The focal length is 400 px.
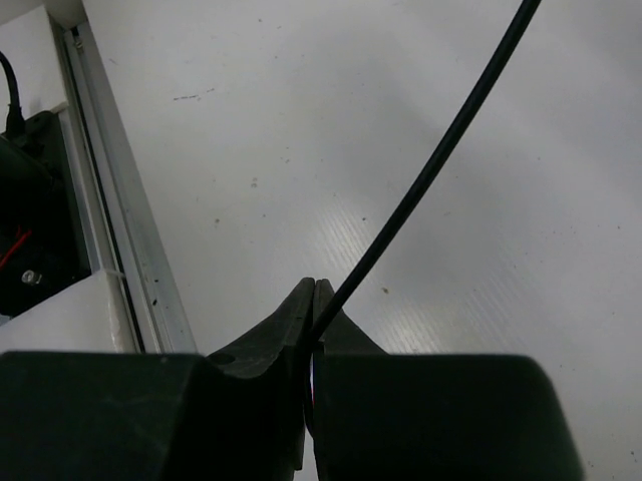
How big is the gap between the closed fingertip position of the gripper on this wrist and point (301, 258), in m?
0.12

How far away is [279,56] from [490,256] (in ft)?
0.83

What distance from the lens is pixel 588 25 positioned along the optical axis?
0.30 m

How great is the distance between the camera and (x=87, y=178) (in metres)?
0.34

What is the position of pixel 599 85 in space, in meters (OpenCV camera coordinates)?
(0.189, -0.107, 0.273)

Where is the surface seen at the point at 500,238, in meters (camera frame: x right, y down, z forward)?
(0.105, 0.001, 0.242)

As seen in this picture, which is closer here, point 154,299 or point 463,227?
point 463,227

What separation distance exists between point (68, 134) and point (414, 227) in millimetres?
332

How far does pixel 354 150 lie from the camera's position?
293 mm

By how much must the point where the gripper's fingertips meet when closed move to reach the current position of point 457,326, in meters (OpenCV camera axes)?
(0.079, 0.032, 0.076)

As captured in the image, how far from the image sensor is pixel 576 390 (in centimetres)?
20.0

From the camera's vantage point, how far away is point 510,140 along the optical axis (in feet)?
0.88

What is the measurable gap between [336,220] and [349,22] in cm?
20.2

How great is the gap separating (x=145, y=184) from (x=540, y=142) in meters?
0.30

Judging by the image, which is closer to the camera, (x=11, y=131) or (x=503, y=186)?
(x=503, y=186)

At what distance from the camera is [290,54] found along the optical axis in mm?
353

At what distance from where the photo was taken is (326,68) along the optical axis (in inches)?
13.21

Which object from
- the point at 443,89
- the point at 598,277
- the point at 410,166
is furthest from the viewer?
the point at 443,89

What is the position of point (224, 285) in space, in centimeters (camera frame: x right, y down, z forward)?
(-7.2, 3.2, 26.9)

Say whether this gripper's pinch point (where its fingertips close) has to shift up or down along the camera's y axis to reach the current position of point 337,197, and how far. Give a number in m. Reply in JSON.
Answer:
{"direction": "up", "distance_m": 0.047}

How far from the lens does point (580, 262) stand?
0.23m

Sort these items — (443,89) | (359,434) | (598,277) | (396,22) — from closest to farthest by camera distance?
(359,434) < (598,277) < (443,89) < (396,22)

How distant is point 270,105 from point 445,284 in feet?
0.68

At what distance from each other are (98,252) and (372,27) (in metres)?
0.29

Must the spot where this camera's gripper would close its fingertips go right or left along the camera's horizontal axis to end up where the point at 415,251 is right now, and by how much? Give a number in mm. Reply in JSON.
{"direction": "right", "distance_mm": 60}

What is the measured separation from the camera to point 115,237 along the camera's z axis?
0.31 metres

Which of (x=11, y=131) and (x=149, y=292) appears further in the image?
(x=11, y=131)
